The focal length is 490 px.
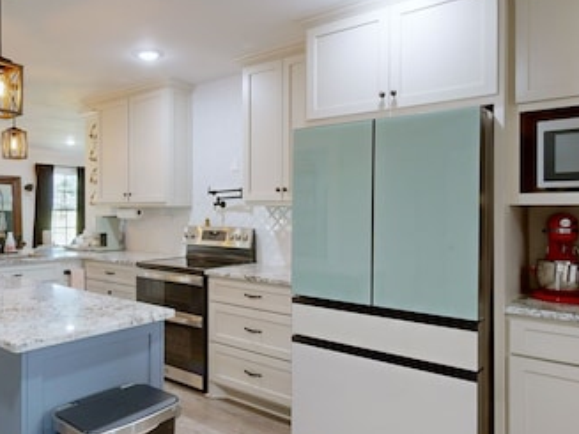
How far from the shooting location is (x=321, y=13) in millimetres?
2827

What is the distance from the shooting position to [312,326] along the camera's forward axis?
268cm

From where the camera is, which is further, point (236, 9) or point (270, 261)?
point (270, 261)

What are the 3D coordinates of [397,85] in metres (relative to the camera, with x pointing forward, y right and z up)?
(2.62, 0.52, 0.66)

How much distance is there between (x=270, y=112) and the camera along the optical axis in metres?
3.50

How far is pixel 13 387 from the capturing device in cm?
150

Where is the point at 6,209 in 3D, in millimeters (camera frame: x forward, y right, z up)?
(7669, -4830, 119)

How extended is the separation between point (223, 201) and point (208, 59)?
1.15 m

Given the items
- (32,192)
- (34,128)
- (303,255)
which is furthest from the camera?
(32,192)

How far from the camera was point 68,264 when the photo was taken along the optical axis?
417 centimetres

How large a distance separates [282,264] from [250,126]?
1061mm

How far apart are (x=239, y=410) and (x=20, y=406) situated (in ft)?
6.63

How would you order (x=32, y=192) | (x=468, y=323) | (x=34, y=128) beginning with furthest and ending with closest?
(x=32, y=192) > (x=34, y=128) > (x=468, y=323)

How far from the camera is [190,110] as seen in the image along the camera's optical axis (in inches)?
171

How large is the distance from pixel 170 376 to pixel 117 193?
5.92ft

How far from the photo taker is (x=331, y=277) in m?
2.61

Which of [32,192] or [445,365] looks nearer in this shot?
[445,365]

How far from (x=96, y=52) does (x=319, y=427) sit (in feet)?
9.27

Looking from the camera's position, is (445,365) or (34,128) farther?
(34,128)

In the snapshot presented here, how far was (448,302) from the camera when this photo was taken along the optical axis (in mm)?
2316

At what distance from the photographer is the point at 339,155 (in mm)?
2575

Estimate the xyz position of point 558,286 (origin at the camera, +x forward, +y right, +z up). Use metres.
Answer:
(2.58, 1.22, -0.32)

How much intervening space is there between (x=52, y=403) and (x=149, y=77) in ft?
10.1
